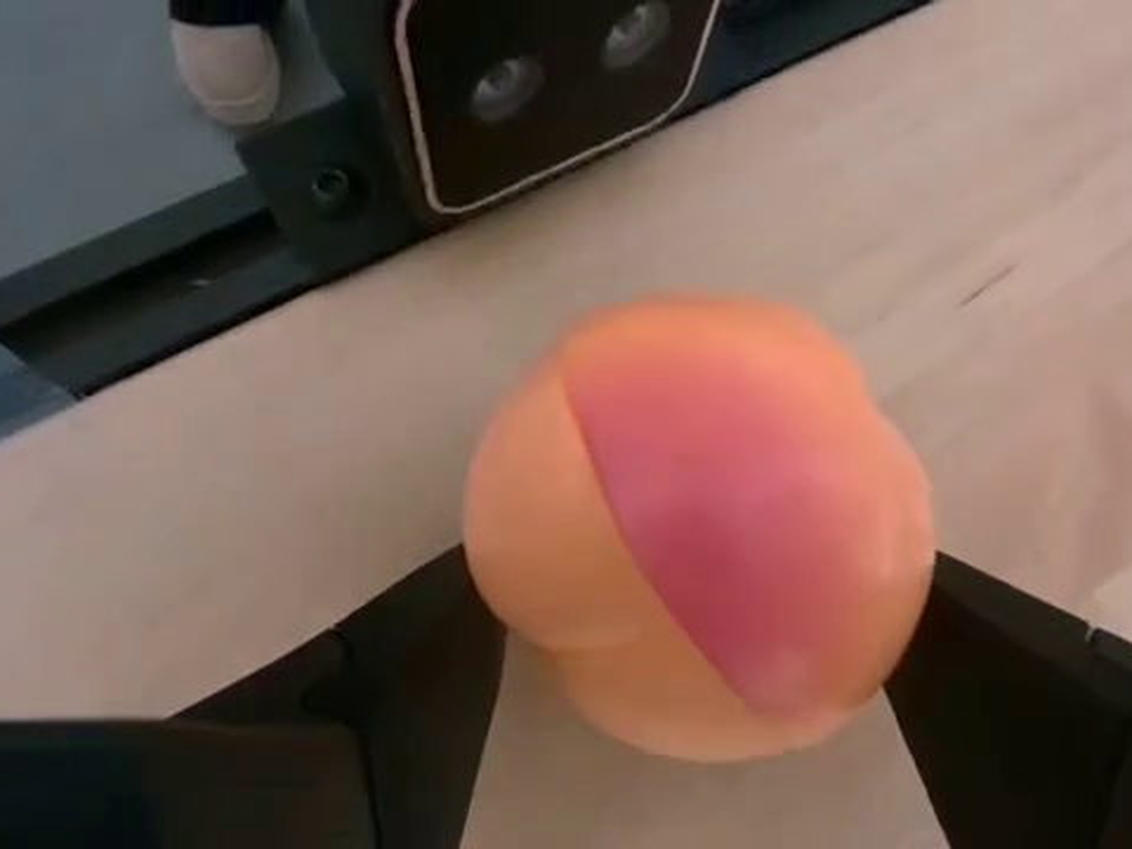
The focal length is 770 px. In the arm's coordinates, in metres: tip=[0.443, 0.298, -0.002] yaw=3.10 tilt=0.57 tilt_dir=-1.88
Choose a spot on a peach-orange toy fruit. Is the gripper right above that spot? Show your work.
Peach-orange toy fruit: pixel (701, 531)
Spot straight below the gripper: (699, 561)
Error right in the picture ≈ -0.009 m
Error up in the picture ≈ 0.003 m
Picture right, in the arm's axes = (cos(yaw), sin(yaw)) = (cos(3.10), sin(3.10)) = (-0.999, 0.042)
Picture up, in the arm's axes = (-sin(yaw), cos(yaw)) = (-0.042, -0.999)
Move = error right × picture right + error up × picture up = -0.009 × (-0.999, 0.042) + 0.003 × (-0.042, -0.999) = (0.009, -0.003) m
New position = tip + move = (0.443, 0.298) + (0.009, -0.003) = (0.452, 0.295) m
Distance to move = √(0.009² + (-0.003)²) = 0.009 m
Lined up (within 0.02 m)? 0.009 < 0.02, so yes
